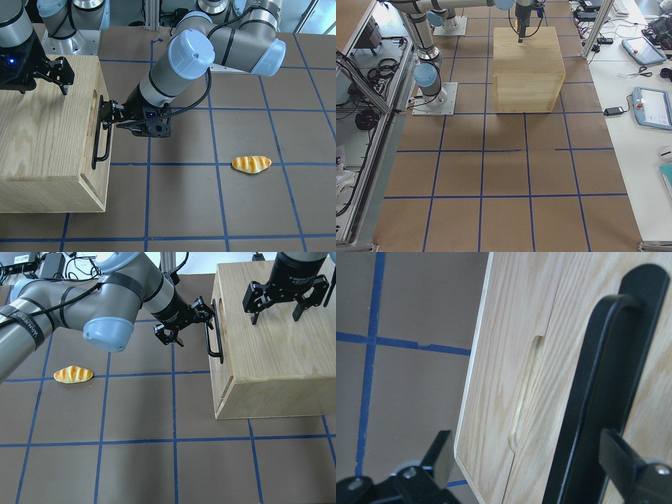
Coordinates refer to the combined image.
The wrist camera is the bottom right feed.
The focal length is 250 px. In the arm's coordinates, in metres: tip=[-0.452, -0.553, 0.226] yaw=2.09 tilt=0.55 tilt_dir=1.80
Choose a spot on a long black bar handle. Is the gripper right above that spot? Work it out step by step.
Long black bar handle: at (588, 409)
Spot straight below the gripper: (437, 357)
Gap right in the image ≈ 0.021 m
Gap up in the image ≈ 0.028 m (measured in the arm's xy plane; from this camera angle, the point appears below the landing spot)
Image right, in the arm's axes = (cos(yaw), sin(yaw)) = (cos(2.09), sin(2.09)) = (-0.496, 0.868)
Image up, in the arm's axes = (-sin(yaw), cos(yaw)) = (-0.868, -0.496)
Move = gap right × image right + gap up × image up = 0.021 × (-0.496, 0.868) + 0.028 × (-0.868, -0.496) = (-0.035, 0.004) m
Target = tip + move = (-0.452, -0.553) + (-0.035, 0.004) = (-0.487, -0.549) m
Length of the move = √((-0.035)² + 0.004²) = 0.035 m
Lined up (within 0.02 m)? 0.035 ≥ 0.02, so no
